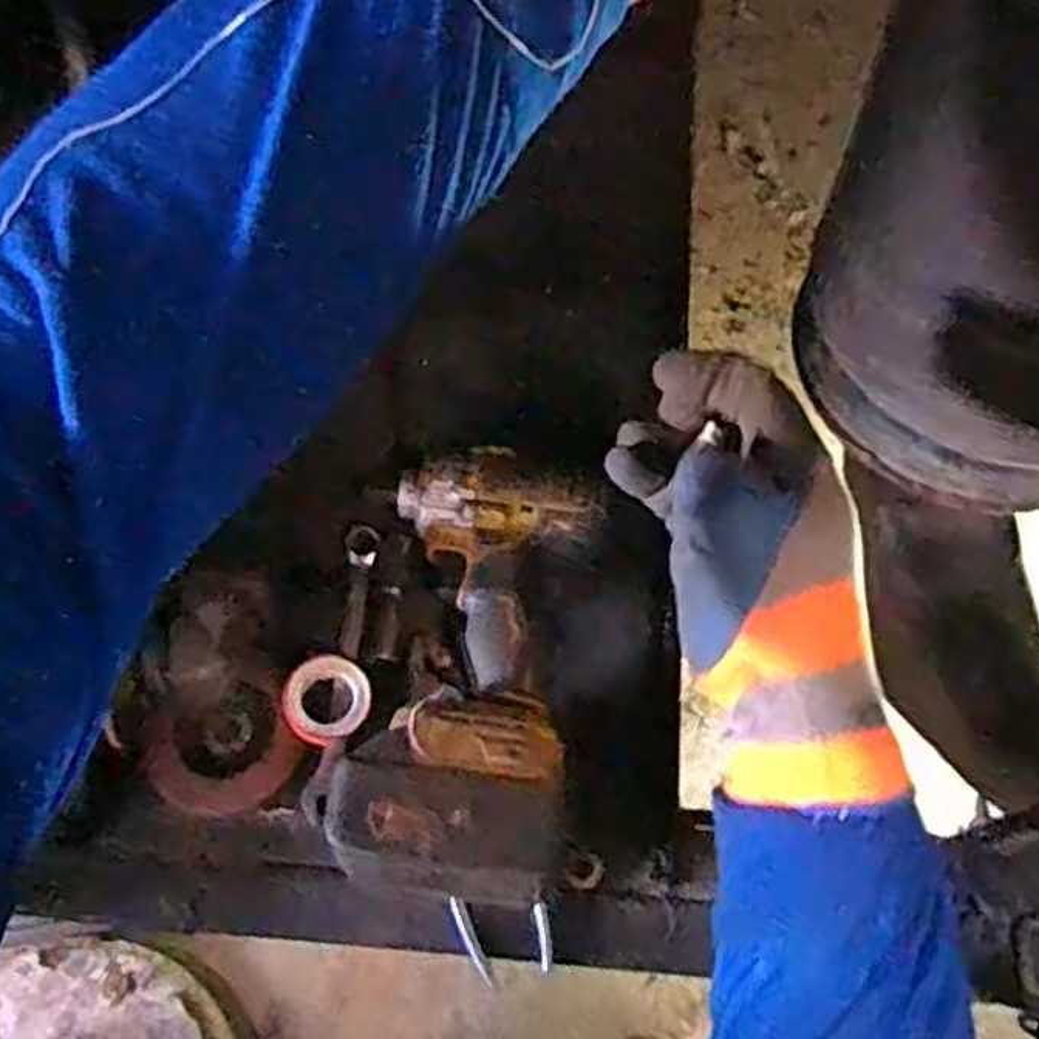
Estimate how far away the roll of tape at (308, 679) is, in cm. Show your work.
Endpoints: (326, 653), (326, 748)
Physical size ~ 5.3 cm
Apparent size = 748 - 653 = 95 px
Focal length ~ 1030 px
Depth = focal length * physical size / apparent size = 1030 * 5.3 / 95 = 57.5 cm
